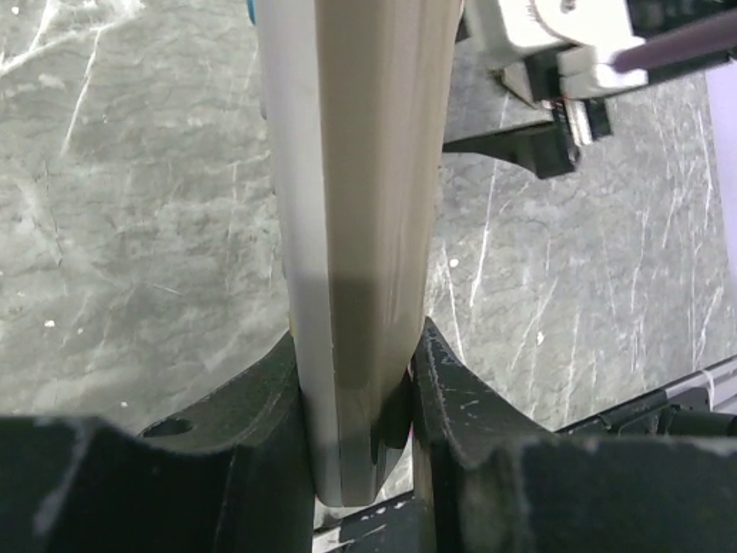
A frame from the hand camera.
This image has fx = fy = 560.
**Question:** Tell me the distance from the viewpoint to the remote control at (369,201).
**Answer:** about 2.5 inches

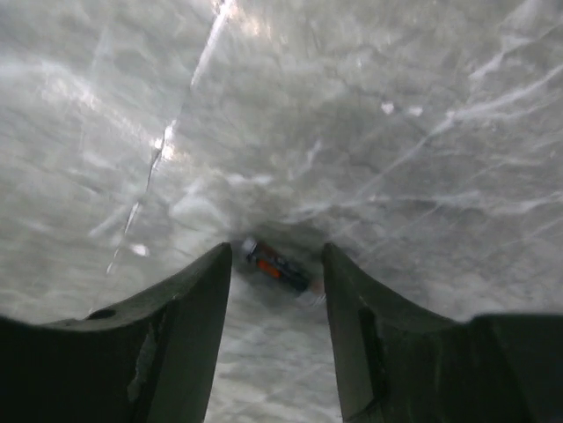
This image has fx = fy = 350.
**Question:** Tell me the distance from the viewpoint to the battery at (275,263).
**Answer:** about 6.0 inches

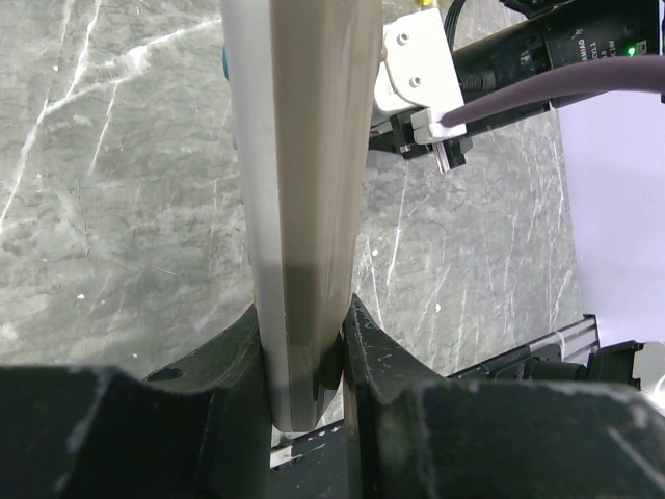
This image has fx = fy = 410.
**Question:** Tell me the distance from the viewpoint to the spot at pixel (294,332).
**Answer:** about 3.4 inches

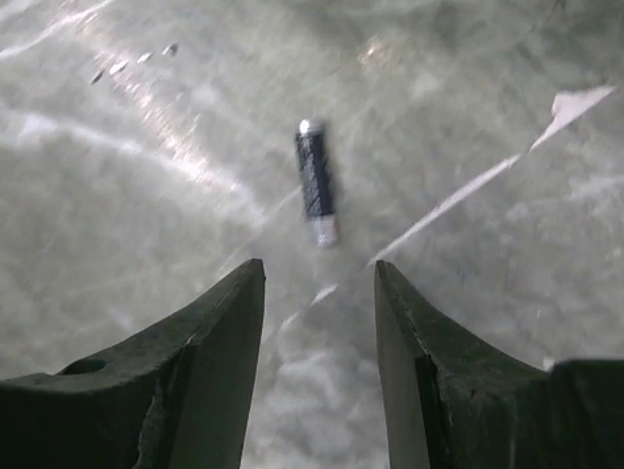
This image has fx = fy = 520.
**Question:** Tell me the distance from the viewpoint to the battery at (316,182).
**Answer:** about 7.0 inches

